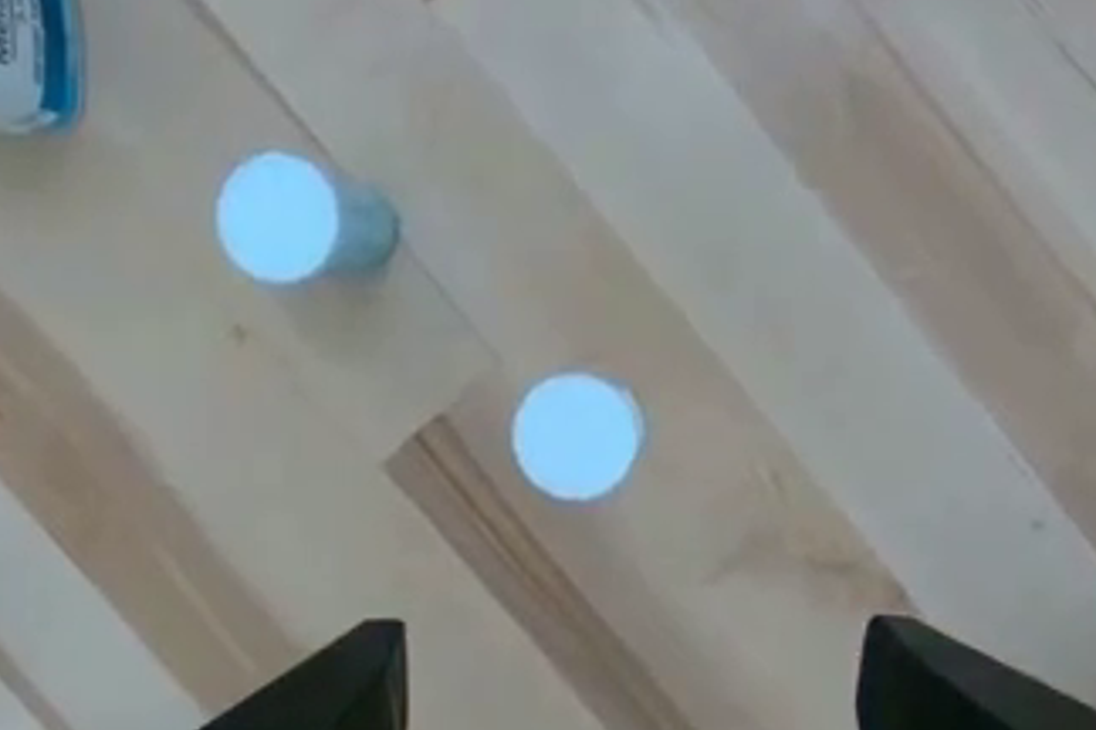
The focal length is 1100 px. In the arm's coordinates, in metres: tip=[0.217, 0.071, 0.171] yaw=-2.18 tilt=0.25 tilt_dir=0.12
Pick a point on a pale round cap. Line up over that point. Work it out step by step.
Pale round cap: pixel (580, 420)
Spot straight below the gripper: (702, 437)
Gap right in the image ≈ -0.024 m
Gap up in the image ≈ 0.011 m
Image right, in the arm's axes = (cos(yaw), sin(yaw)) = (cos(-2.18), sin(-2.18)) = (-0.572, -0.820)
Image up, in the arm's axes = (-sin(yaw), cos(yaw)) = (0.820, -0.572)
Move = gap right * image right + gap up * image up = -0.024 * (-0.572, -0.820) + 0.011 * (0.820, -0.572) = (0.023, 0.013) m
New position = tip + move = (0.217, 0.071) + (0.023, 0.013) = (0.240, 0.084) m
Length of the move = sqrt(0.023^2 + 0.013^2) = 0.026 m
Lined up already (within 0.02 m)? 0.026 >= 0.02, so no
